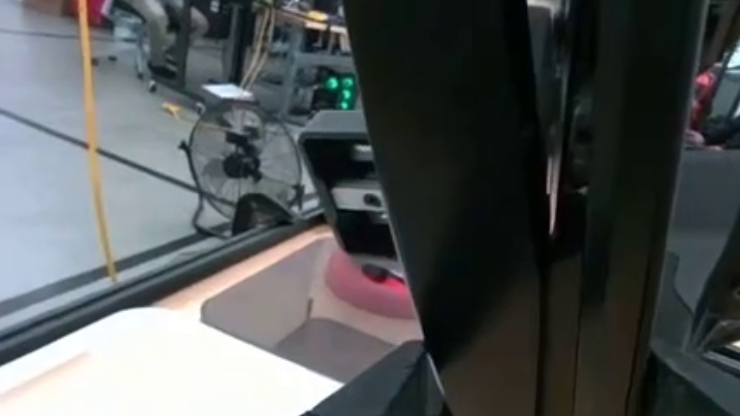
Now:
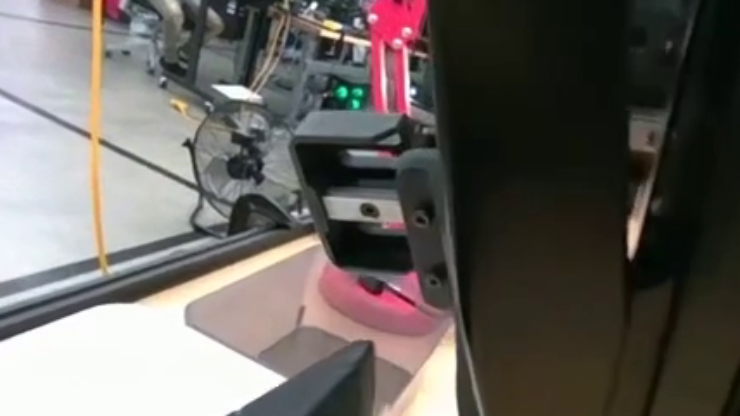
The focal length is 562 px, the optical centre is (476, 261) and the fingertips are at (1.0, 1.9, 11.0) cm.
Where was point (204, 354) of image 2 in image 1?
[222, 349]
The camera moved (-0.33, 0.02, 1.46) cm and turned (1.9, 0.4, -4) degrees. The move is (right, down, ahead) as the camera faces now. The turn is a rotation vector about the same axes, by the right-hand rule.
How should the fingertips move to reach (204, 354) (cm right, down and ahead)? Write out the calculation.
Match in image 1: (222, 349)
Lens distortion: small
With the camera's turn undone = (222, 349) rotated by (-1.9, -0.4, 4) degrees = (210, 350)
Disparity in x = 210 - 204 = 6 px, too small to triangulate
Depth by eye: about 31.6 cm
Right of the camera = (x - centre x) * depth / focal length = (204 - 476) * 31.6 / 562 = -15.3 cm
Down from the camera = (y - centre y) * depth / focal length = (354 - 261) * 31.6 / 562 = 5.2 cm
From the fingertips = (right, down, depth) - fingertips = (-15.3, 5.2, 31.6) - (1.0, 1.9, 11.0) = (-16.3, 3.3, 20.6) cm
Would closing now pinch that exact spot? no
